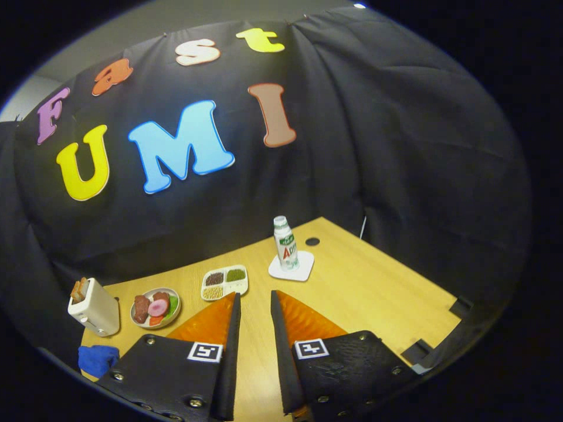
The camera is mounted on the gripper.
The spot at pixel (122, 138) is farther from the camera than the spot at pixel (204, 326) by 15in.
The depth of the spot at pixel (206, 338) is 3in.
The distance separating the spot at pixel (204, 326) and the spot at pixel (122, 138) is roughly 30in.
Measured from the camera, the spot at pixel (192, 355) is 2in away.
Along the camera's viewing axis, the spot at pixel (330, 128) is 30in out.
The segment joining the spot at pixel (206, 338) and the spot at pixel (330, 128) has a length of 35in.
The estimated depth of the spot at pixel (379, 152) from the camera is 27in.
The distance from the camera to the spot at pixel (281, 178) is 30in.
